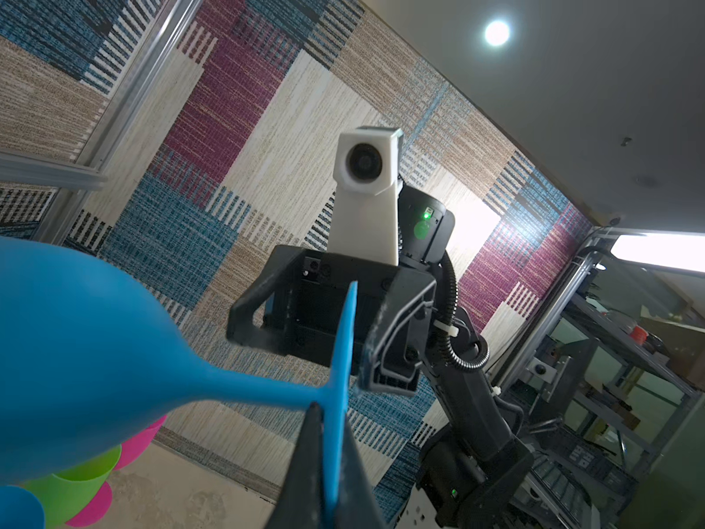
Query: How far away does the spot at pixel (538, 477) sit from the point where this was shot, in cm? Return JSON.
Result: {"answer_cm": 70.0}
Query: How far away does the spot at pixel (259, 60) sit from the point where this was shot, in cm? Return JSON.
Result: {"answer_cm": 56.4}
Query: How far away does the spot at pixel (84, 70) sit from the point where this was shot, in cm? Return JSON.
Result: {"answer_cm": 41.6}
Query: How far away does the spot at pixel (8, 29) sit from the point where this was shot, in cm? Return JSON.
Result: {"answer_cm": 29.7}
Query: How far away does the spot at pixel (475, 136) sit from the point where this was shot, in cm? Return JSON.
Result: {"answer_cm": 67.4}
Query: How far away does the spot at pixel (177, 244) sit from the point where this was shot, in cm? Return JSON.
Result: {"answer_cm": 59.2}
